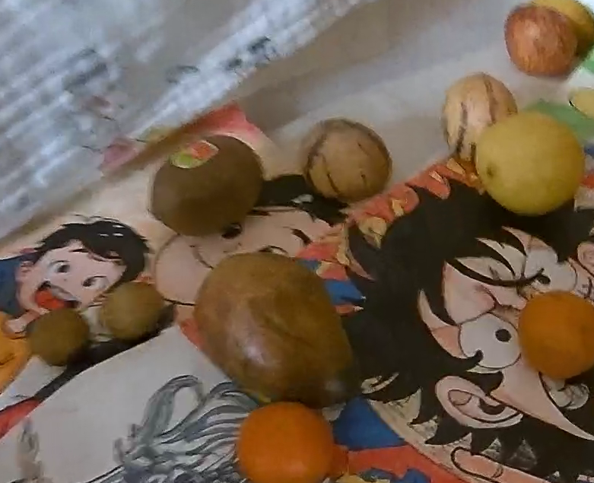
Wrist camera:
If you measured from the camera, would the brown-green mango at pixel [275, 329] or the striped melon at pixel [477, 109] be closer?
The brown-green mango.

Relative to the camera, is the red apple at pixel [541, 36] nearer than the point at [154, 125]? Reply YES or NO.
NO.

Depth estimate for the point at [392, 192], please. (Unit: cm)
About 32.5 cm.

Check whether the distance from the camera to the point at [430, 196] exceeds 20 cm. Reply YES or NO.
YES.

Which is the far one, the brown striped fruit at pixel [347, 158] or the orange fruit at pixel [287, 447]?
The brown striped fruit.

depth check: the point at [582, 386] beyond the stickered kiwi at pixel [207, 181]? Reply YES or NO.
NO.

